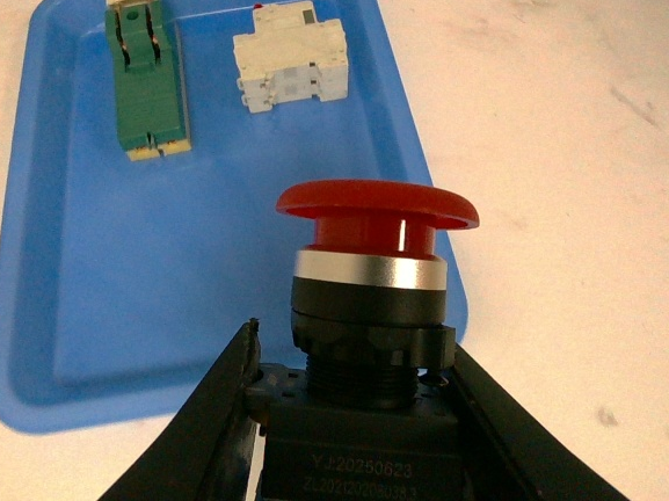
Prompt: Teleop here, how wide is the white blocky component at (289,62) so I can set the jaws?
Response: roughly 2.9 in

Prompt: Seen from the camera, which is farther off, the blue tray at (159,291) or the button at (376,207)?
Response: The blue tray, by depth.

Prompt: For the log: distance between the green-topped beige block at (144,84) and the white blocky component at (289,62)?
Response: Roughly 3.9 in.

